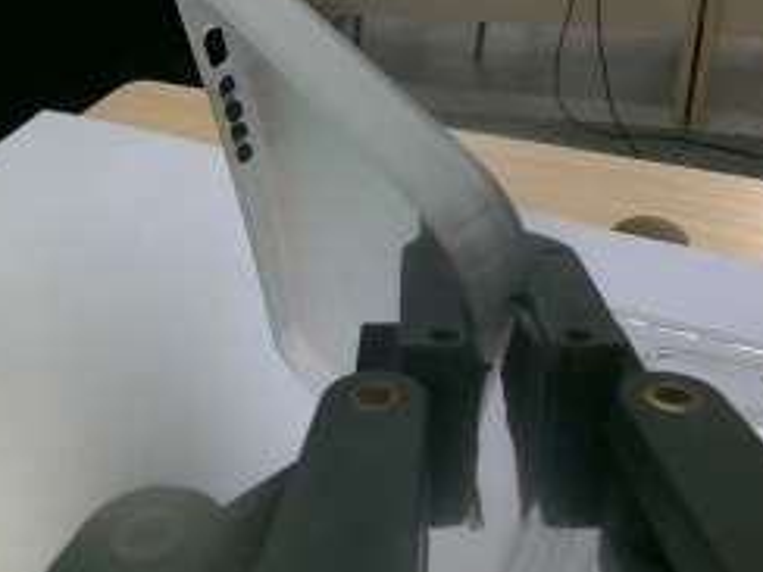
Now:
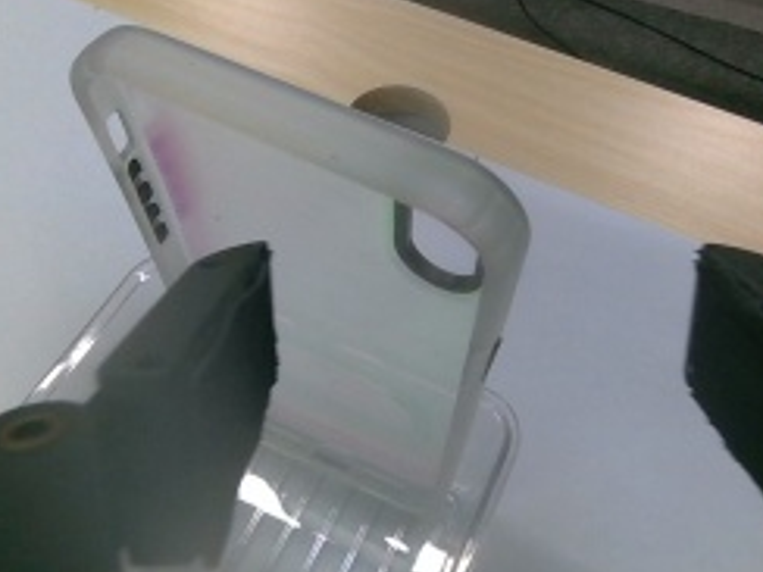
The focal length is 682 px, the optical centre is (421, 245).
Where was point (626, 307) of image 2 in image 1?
out of view
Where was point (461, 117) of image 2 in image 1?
[695, 231]
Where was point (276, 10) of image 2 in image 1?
[531, 175]
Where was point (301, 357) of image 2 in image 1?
[701, 365]
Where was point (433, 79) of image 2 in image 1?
[664, 207]
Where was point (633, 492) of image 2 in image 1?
out of view
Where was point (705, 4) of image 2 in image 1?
out of view
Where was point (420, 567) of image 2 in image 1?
out of view
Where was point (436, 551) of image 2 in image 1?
out of view
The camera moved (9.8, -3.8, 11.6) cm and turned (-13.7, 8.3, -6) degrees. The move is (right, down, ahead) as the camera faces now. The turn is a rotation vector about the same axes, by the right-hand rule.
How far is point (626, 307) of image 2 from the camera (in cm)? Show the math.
Same point in image 1: out of view, so can't triangulate
Depth ≈ 24.8 cm
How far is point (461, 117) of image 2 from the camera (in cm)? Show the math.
Same point in image 1: (695, 231)
Lens distortion: small
With the camera's turn undone = (695, 231) rotated by (13.7, -8.3, 6) degrees = (600, 92)
Disparity in x = 600 - 461 = 139 px
Pixels from centre = 600 - 421 = 179 px
Depth = (focal length × move right - pixels from centre × move ahead) / disparity = (682 × 9.8 - 179 × 11.6) / 139 = (6683.6 - 2076.4) / 139 = 4607.2 / 139 = 33.1 cm
